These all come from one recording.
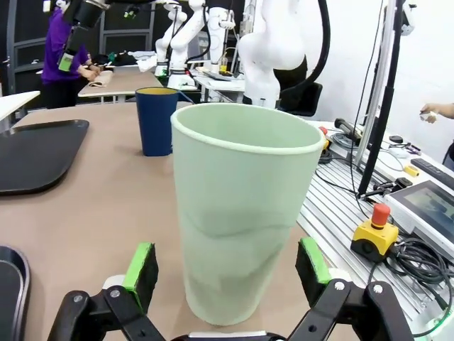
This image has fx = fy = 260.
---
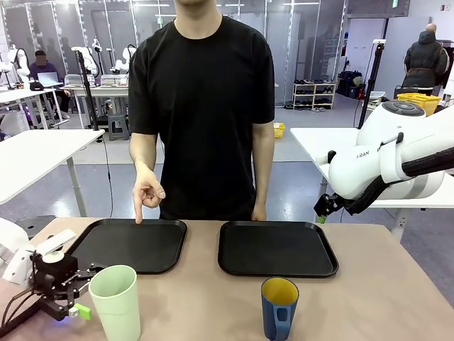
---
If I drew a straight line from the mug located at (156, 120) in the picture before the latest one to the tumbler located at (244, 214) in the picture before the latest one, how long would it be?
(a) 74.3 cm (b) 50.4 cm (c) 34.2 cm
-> (c)
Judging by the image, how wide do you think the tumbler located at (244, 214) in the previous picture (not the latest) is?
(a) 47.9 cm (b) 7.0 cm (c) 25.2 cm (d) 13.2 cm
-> (b)
